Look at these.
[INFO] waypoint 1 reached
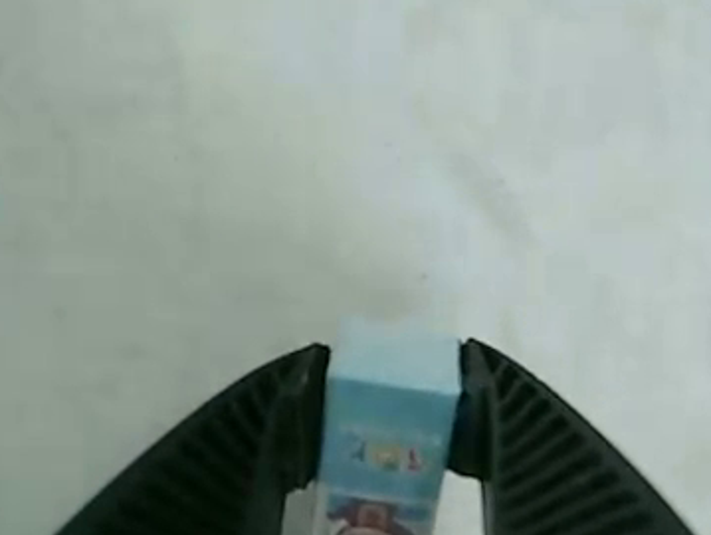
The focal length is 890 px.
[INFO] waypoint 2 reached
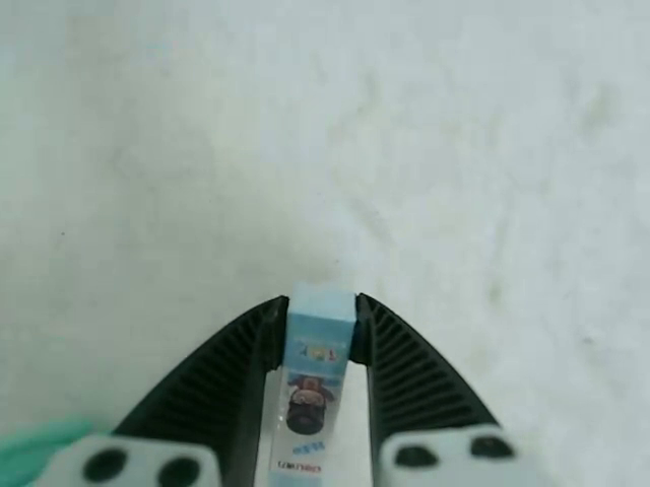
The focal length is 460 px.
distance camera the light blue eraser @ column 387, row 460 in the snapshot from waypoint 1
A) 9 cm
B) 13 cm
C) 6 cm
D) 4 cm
B) 13 cm

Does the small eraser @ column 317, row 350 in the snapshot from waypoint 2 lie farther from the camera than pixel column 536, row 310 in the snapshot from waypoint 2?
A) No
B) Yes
A) No

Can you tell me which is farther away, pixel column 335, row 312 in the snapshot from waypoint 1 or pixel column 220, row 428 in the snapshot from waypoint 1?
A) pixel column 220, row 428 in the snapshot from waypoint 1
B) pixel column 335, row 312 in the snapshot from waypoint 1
B) pixel column 335, row 312 in the snapshot from waypoint 1

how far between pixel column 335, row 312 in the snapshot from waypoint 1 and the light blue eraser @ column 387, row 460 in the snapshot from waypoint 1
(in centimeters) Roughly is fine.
4 cm

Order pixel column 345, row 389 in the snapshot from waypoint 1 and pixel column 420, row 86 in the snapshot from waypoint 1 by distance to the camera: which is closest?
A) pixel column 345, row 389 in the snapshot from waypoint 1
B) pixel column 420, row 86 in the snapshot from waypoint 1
A) pixel column 345, row 389 in the snapshot from waypoint 1

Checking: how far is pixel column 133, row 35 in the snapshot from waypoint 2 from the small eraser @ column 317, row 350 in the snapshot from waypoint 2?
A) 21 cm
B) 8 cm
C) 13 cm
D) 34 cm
C) 13 cm

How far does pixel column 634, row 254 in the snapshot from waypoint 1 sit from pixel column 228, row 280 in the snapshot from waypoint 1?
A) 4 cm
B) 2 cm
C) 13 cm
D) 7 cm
D) 7 cm

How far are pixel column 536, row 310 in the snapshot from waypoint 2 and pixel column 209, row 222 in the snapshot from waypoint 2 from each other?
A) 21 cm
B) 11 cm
B) 11 cm

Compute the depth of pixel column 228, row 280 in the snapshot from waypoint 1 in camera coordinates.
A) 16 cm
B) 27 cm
A) 16 cm

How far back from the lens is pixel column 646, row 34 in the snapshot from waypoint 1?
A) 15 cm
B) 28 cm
A) 15 cm

